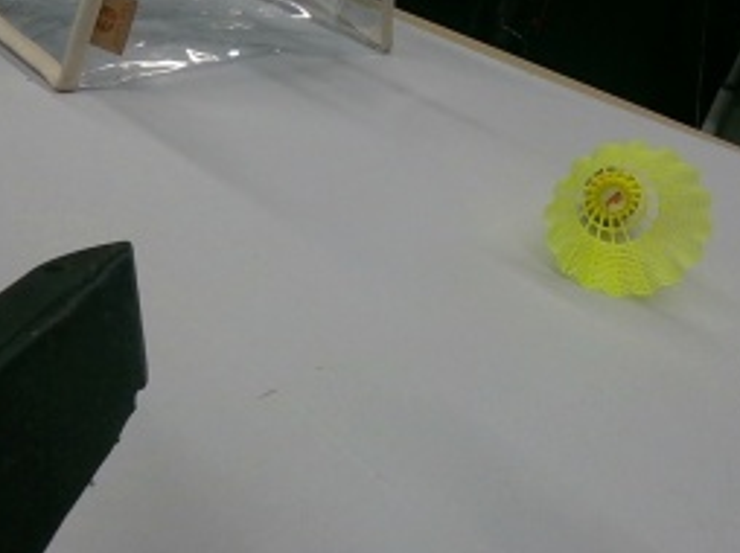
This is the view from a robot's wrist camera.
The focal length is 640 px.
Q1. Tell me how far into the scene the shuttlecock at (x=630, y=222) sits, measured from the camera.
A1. I'd estimate 10.6 inches.

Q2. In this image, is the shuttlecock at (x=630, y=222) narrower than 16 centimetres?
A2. yes

